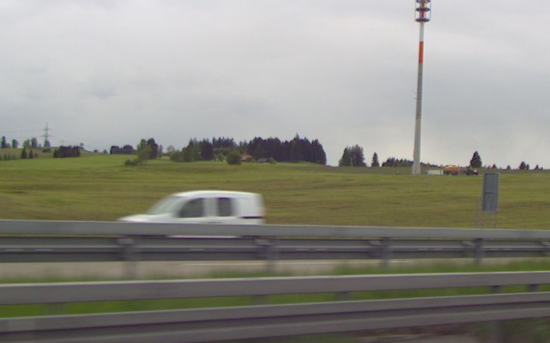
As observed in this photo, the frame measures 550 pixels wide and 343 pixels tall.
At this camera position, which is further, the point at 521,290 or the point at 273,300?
the point at 521,290

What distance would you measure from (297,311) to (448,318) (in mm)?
2003

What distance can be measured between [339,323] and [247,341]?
38.9 inches

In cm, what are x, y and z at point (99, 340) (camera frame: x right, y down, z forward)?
(-148, 139, 584)

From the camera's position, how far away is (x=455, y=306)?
777 centimetres

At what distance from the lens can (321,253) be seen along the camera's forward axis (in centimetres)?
1041

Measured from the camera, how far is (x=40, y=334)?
224 inches

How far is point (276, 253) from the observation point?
9.85 m

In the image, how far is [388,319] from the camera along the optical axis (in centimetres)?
723

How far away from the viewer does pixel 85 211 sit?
5353 centimetres

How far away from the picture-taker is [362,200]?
77.6 m

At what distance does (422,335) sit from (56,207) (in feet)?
161

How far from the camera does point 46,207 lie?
5373 cm

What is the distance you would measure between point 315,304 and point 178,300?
4.55 feet

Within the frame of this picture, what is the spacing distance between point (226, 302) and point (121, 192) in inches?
2791

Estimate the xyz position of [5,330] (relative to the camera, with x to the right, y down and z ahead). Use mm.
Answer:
(-2149, 1228, 5543)

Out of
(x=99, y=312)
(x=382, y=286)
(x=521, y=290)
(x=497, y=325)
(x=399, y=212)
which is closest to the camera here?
(x=99, y=312)

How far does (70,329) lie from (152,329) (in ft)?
2.37

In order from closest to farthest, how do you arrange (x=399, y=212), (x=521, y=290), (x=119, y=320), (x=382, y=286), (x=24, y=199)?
(x=119, y=320) → (x=382, y=286) → (x=521, y=290) → (x=24, y=199) → (x=399, y=212)

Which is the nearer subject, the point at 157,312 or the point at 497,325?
the point at 157,312

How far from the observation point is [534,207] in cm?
7414

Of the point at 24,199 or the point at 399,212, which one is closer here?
the point at 24,199

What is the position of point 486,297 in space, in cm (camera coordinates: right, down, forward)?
(251, 144, 797)
